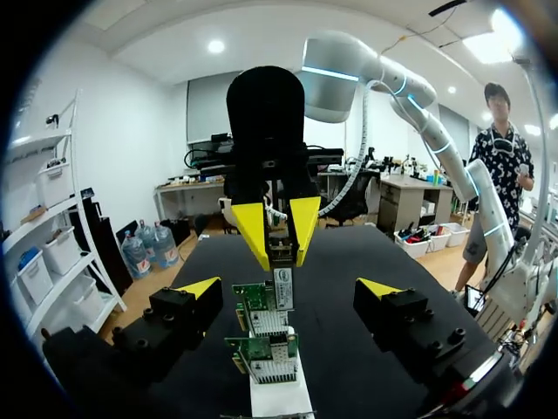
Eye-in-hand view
Input: How far is the optical module at 284,286 from me, looking through this camera?
Output: roughly 0.13 m
Input: Which of these is closer to the viewer: the surface at 296,209 or the surface at 392,250?
Output: the surface at 296,209
Input: I want to know how far the surface at 322,184 is from the camera.
Output: roughly 2.78 m
